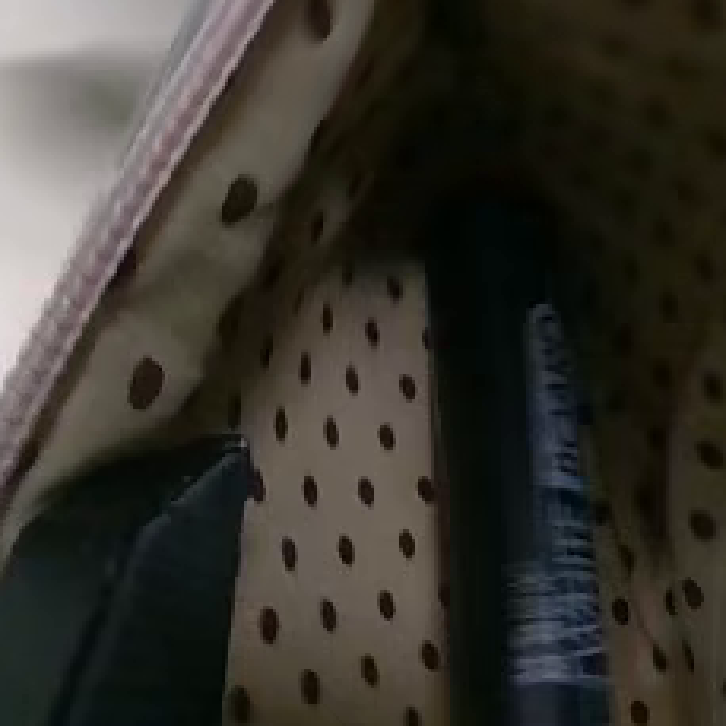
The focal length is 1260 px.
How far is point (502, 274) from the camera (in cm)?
14.1
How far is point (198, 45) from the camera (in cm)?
7.3
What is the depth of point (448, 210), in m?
0.142
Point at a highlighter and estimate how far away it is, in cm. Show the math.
Position in the image: (527, 673)
Opposite edges: (452, 675), (604, 659)
Size in the image = sqrt((604 - 452)**2 + (675 - 659)**2) = 153 px
Real size ~ 1.6 cm
Distance = focal length * real size / size in the image = 1260 * 1.6 / 153 = 13.2 cm
